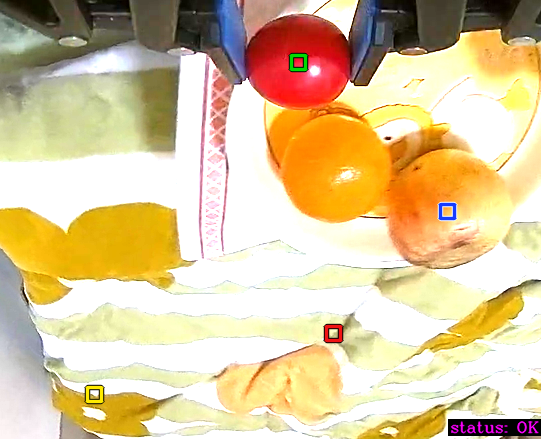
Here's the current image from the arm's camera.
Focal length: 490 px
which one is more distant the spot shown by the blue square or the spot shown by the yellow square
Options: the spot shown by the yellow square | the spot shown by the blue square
the spot shown by the yellow square
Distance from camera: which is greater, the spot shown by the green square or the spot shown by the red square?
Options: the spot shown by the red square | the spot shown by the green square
the spot shown by the red square
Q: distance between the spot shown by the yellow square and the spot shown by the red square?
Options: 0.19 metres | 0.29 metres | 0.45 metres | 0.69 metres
0.45 metres
